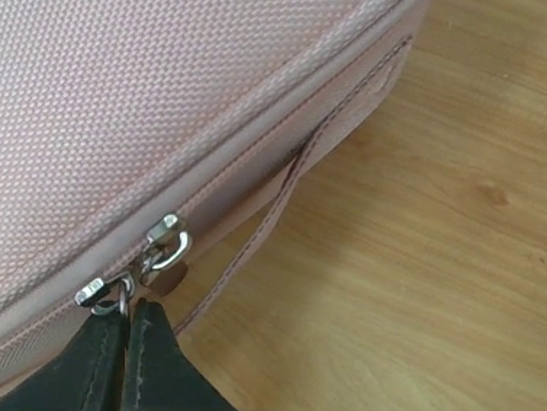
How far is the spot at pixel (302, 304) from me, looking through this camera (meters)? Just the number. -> 0.207
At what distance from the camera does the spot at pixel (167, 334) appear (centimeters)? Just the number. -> 11.4
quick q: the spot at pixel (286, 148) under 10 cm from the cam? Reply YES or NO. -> NO
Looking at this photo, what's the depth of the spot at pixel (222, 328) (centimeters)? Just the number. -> 20.6
